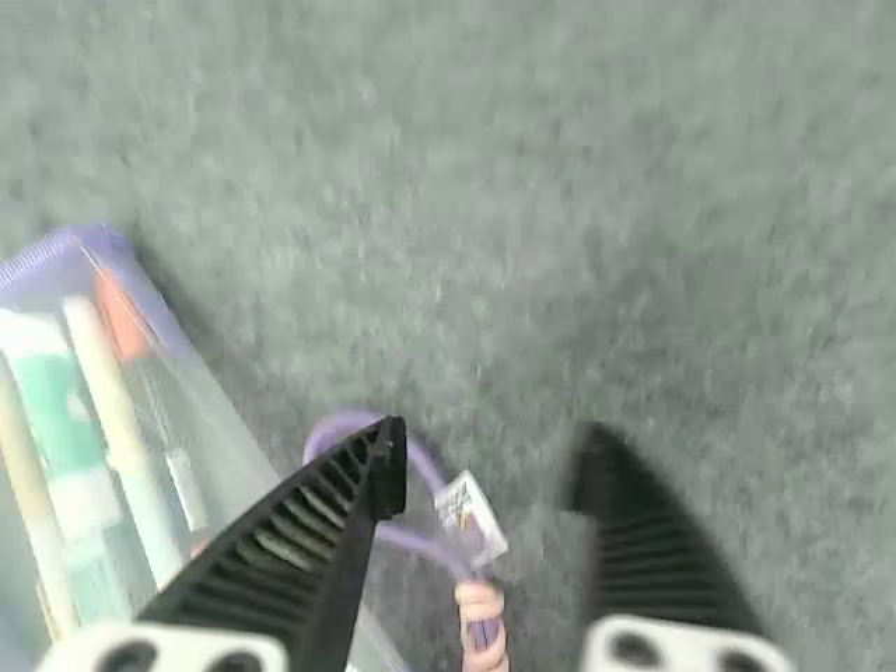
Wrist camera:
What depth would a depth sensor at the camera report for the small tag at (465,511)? Roughly 24 cm
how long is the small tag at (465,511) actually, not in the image Roughly 3 cm
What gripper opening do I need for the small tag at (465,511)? Roughly 2 cm
